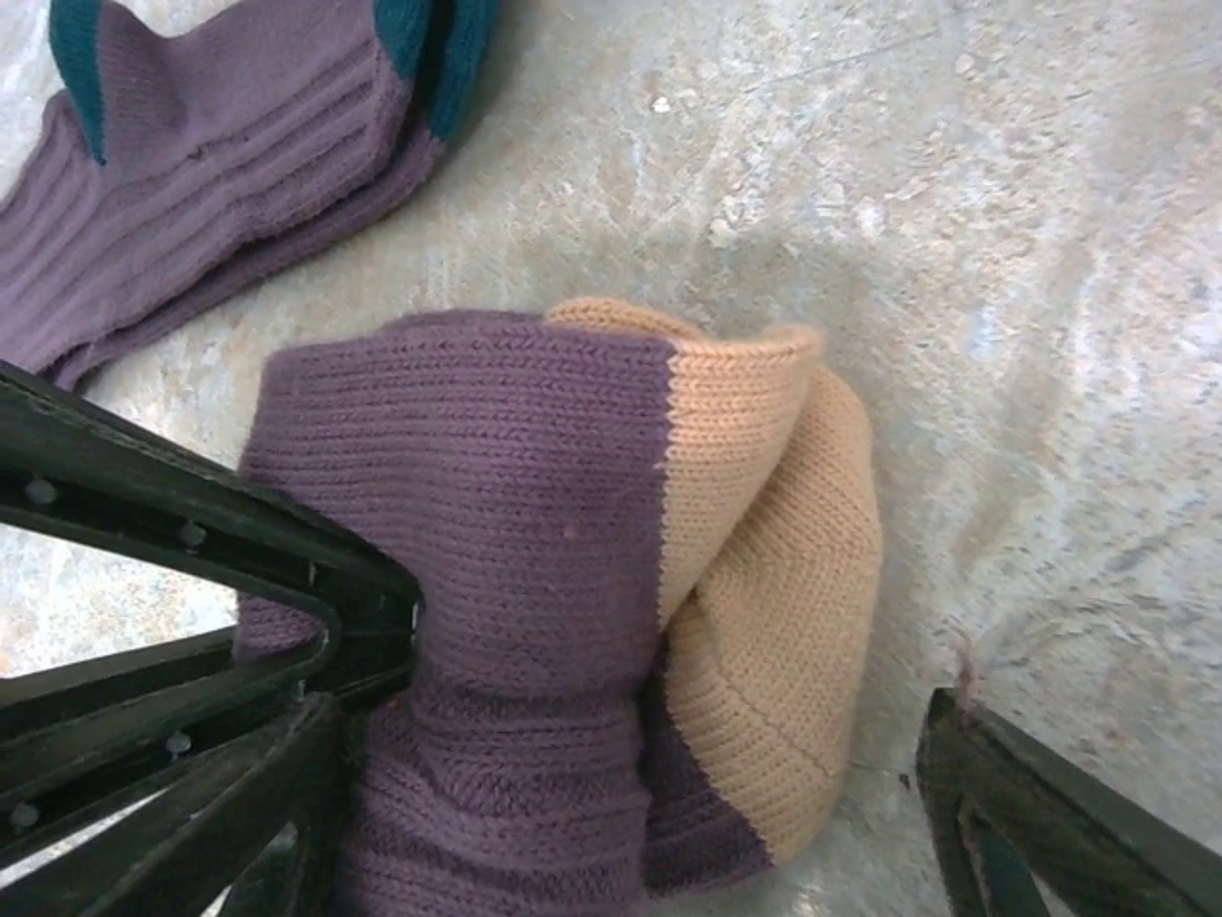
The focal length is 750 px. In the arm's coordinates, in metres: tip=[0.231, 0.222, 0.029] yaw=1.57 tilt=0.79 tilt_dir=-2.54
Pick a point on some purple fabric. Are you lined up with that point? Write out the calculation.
Purple fabric: pixel (489, 447)
Where the gripper would land if lowered straight down: (634, 732)
Offset right in the picture: about -0.003 m
Offset up in the picture: about 0.033 m
Picture right, in the arm's axes = (cos(yaw), sin(yaw)) = (cos(1.57), sin(1.57)) = (0.001, 1.000)
Picture up, in the arm's axes = (-sin(yaw), cos(yaw)) = (-1.000, 0.001)
Move = offset right * picture right + offset up * picture up = -0.003 * (0.001, 1.000) + 0.033 * (-1.000, 0.001) = (-0.033, -0.003) m
Target = tip + move = (0.231, 0.222) + (-0.033, -0.003) = (0.198, 0.219) m
Length of the move = sqrt((-0.033)^2 + (-0.003)^2) = 0.033 m
Lined up (within 0.02 m)? 0.033 >= 0.02, so no
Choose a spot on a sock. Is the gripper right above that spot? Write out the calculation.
Sock: pixel (193, 144)
Where the gripper would land if lowered straight down: (634, 732)
Offset right in the picture: about -0.134 m
Offset up in the picture: about 0.133 m
Picture right, in the arm's axes = (cos(yaw), sin(yaw)) = (cos(1.57), sin(1.57)) = (0.001, 1.000)
Picture up, in the arm's axes = (-sin(yaw), cos(yaw)) = (-1.000, 0.001)
Move = offset right * picture right + offset up * picture up = -0.134 * (0.001, 1.000) + 0.133 * (-1.000, 0.001) = (-0.133, -0.134) m
Target = tip + move = (0.231, 0.222) + (-0.133, -0.134) = (0.098, 0.088) m
Length of the move = sqrt((-0.133)^2 + (-0.134)^2) = 0.189 m
Lined up (within 0.02 m)? 0.189 >= 0.02, so no
